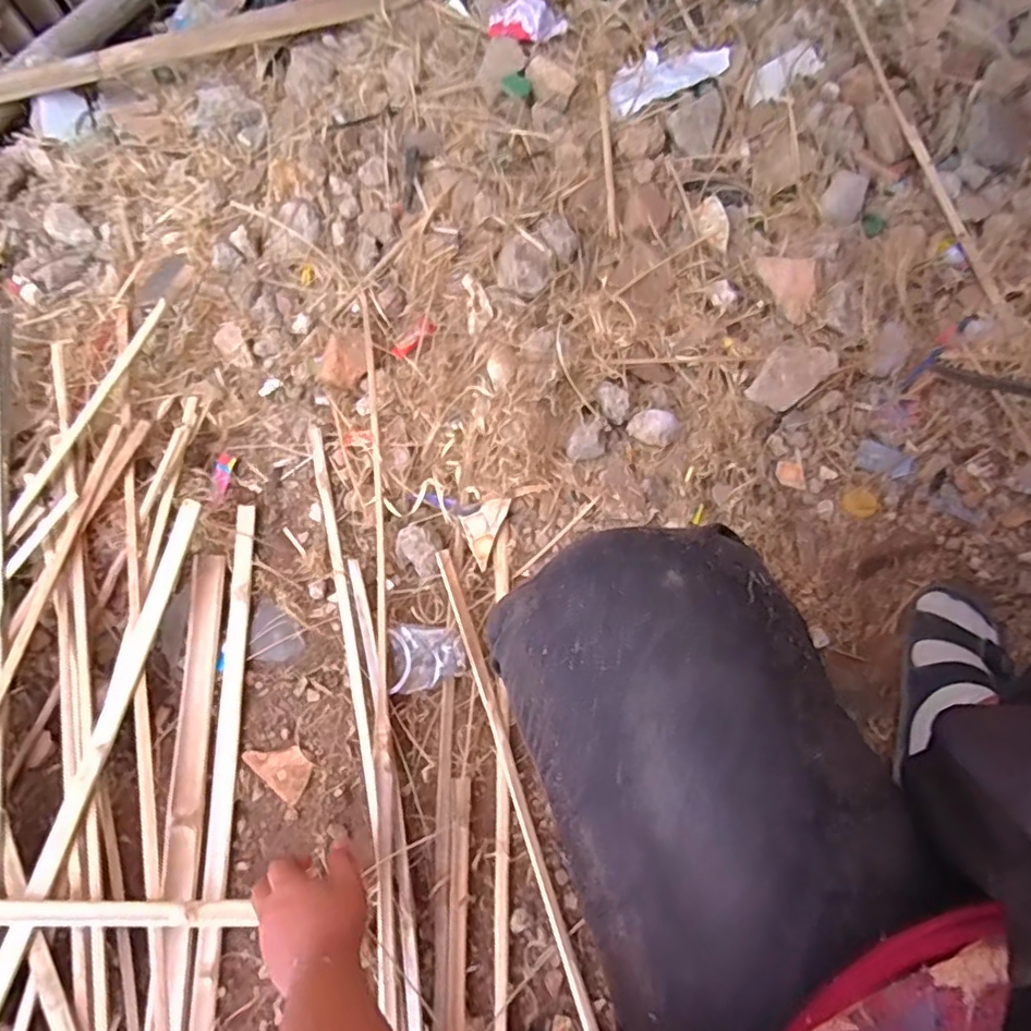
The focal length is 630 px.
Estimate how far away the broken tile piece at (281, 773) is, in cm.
71.8
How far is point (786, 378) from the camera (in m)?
0.73
